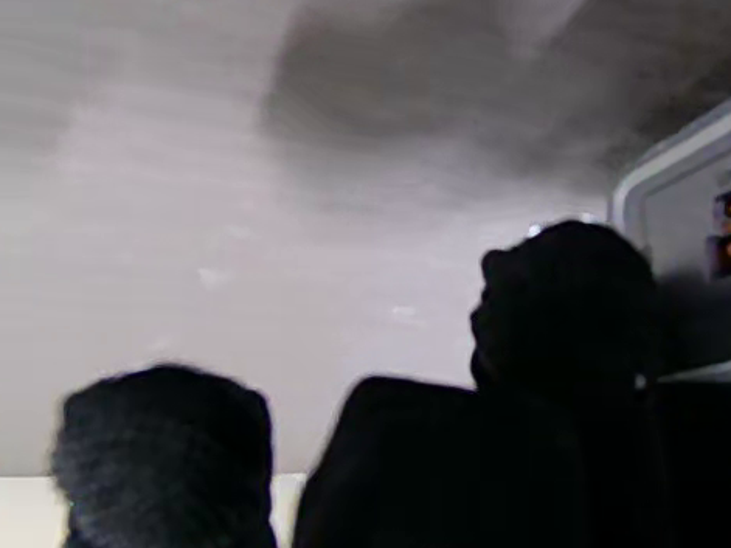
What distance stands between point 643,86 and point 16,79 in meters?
0.069

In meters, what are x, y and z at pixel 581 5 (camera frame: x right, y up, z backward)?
(0.022, 0.027, -0.083)

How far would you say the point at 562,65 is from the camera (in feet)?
0.307

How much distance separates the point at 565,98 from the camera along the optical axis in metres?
0.100

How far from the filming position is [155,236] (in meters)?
0.138

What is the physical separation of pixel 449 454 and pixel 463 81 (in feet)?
0.155

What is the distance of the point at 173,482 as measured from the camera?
84 mm

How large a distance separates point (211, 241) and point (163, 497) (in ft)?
0.207

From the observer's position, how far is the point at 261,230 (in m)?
0.137

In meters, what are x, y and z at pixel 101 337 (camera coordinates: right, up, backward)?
(-0.054, -0.013, -0.188)

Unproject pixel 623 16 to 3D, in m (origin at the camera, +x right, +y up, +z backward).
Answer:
(0.027, 0.027, -0.085)

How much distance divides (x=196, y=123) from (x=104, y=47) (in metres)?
0.016

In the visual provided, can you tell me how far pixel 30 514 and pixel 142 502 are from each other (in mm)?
340

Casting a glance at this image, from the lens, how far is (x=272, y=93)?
100mm

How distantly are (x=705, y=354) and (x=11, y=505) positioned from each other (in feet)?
1.188

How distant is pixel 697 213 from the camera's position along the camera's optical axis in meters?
0.094

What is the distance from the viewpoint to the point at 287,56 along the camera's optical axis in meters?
0.092

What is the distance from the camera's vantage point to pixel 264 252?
0.479ft
